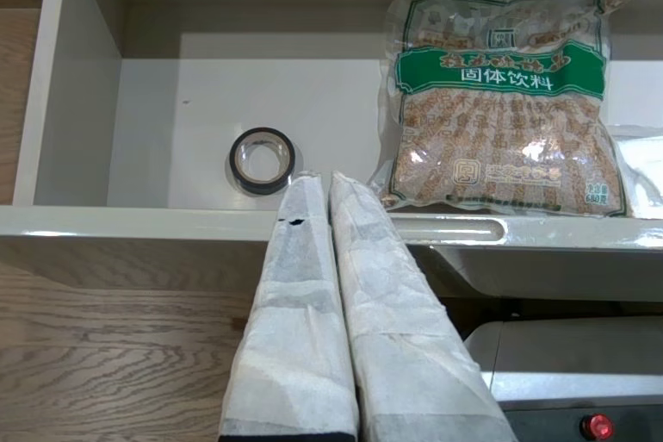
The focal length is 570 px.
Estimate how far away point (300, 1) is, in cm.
58.3
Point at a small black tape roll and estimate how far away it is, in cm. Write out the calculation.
Position in the image: (254, 137)
Edge pixels: (262, 127), (262, 194)
Span in pixels = 194 - 127 = 67 px
True span ≈ 6.7 cm
Depth = focal length × true span / span in pixels = 570 × 6.7 / 67 = 57.0 cm
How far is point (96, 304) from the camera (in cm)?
91.5
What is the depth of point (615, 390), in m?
0.620
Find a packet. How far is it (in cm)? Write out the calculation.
Position in the image: (495, 146)
Edge pixels: (384, 69), (603, 89)
Span in pixels = √((603 - 384)² + (89 - 69)²) = 220 px
True span ≈ 20.0 cm
Depth = focal length × true span / span in pixels = 570 × 20.0 / 220 = 51.8 cm
